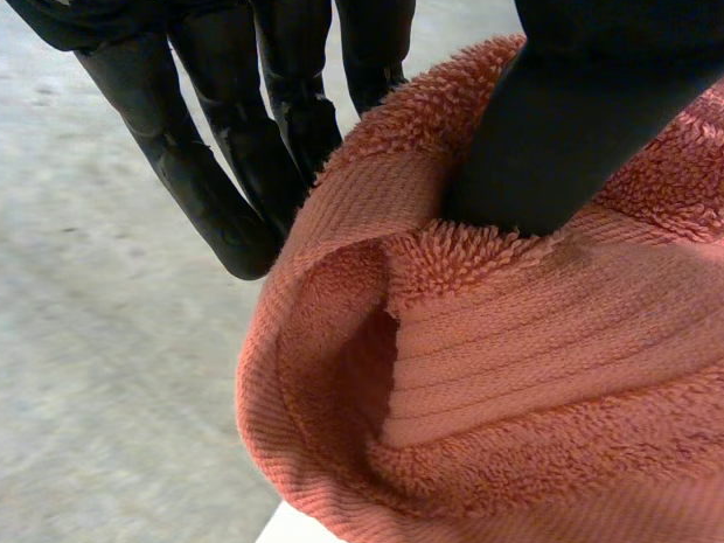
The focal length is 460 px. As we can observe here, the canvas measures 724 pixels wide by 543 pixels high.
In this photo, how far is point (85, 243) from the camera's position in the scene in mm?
562

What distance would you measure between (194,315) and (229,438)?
0.165 meters

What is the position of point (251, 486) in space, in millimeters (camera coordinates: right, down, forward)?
(-142, 277, 583)

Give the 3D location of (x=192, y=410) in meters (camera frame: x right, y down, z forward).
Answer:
(-0.213, 0.175, 0.570)

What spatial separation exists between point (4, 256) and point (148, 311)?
0.167m

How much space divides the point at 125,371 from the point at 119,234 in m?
0.175

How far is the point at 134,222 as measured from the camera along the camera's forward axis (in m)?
0.594

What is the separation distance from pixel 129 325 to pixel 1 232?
175mm

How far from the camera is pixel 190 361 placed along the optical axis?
1.918ft

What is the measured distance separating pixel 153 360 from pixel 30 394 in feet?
0.419

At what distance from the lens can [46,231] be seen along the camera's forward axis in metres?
0.546

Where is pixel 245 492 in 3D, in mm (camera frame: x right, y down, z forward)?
(-149, 282, 578)

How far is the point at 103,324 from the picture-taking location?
54.7 centimetres

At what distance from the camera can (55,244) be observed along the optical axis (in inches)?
21.52

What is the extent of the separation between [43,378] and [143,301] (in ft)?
0.439

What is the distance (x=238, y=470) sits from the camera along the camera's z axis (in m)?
0.580

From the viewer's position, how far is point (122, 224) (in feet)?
1.923

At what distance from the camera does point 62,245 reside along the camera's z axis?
0.549 m
